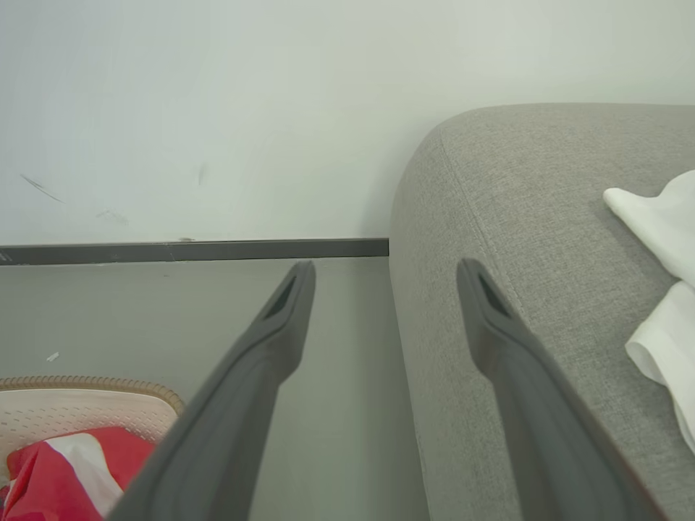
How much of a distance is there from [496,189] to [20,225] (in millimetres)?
759

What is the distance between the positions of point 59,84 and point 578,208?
23.09 inches

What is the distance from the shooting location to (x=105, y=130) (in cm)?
49.0

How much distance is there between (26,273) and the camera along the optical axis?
0.66 meters

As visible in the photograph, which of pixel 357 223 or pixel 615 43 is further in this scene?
pixel 357 223

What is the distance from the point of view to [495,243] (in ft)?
0.79

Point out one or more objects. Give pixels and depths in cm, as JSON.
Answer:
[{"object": "pale wall", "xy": [193, 108], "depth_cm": 47.0}]

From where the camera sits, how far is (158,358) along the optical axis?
0.55m

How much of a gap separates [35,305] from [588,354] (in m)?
0.78

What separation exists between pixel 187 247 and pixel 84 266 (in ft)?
0.66

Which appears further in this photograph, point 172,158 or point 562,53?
point 172,158

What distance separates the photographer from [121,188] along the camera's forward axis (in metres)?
0.56

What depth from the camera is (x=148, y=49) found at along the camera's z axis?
41.5cm

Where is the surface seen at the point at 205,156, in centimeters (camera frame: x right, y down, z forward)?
(-20.5, -15.1, 52.3)

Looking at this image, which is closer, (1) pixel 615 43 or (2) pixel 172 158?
(1) pixel 615 43

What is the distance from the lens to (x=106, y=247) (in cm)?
65.2

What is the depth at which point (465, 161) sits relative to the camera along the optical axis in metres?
0.31

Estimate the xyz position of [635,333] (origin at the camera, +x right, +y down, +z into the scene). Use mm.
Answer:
(134, 34, 155)
